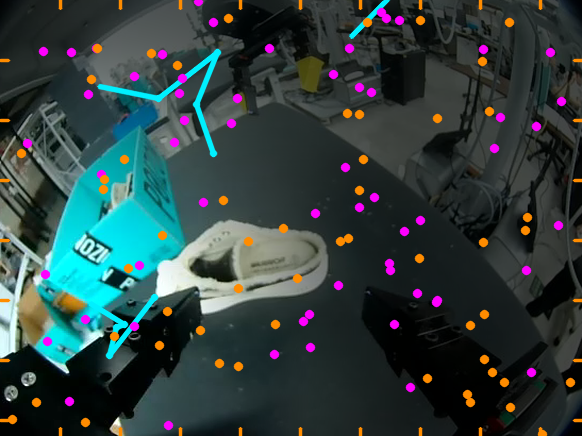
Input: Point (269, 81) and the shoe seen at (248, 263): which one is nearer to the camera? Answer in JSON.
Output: {"estimate": "shoe seen at (248, 263)"}
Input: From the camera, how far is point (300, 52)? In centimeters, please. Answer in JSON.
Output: {"estimate_cm": 19.0}
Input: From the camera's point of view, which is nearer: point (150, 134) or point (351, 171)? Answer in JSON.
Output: {"estimate": "point (351, 171)"}
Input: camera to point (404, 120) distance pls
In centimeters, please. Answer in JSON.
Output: {"estimate_cm": 168.3}
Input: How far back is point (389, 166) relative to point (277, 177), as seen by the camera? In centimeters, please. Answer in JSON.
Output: {"estimate_cm": 93.9}
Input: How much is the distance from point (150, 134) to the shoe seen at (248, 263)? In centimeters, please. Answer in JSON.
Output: {"estimate_cm": 124.1}
